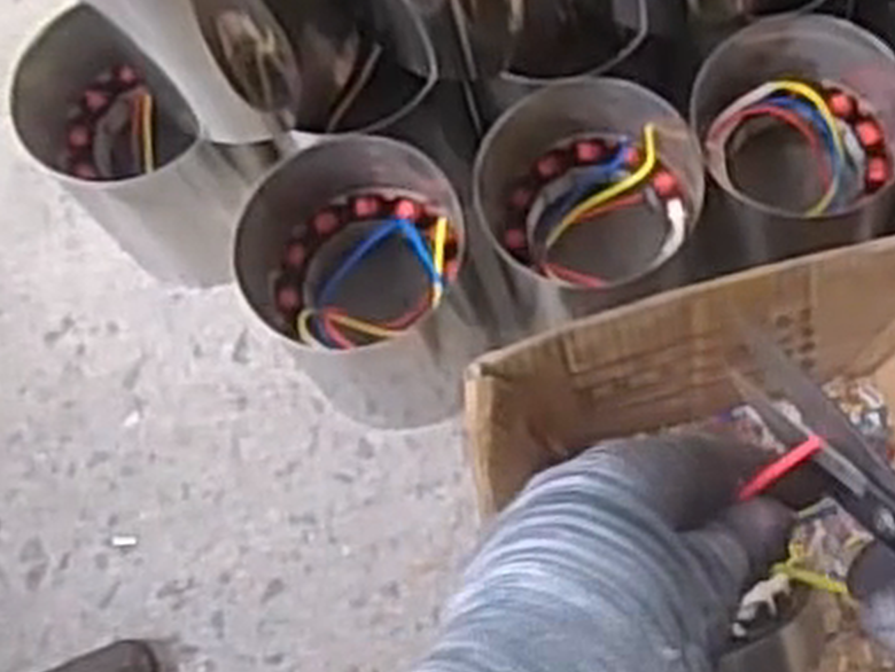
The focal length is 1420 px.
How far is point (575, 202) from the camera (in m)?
0.770
